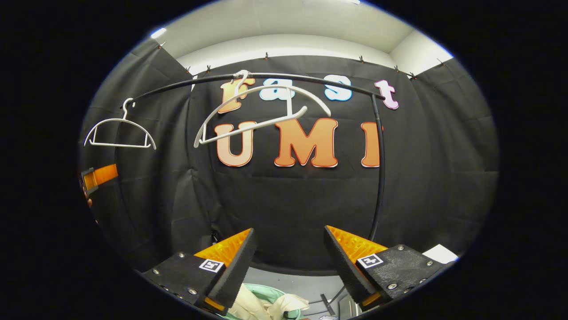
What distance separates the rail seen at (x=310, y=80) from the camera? about 34.7 centimeters
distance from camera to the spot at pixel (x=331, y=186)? about 84.2 centimeters
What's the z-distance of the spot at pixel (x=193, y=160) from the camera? about 94.4 centimeters
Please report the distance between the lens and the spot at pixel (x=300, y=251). about 90.8 centimeters
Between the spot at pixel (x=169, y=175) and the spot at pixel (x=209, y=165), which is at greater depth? the spot at pixel (x=209, y=165)
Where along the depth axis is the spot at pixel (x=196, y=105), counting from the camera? about 93.3 centimeters
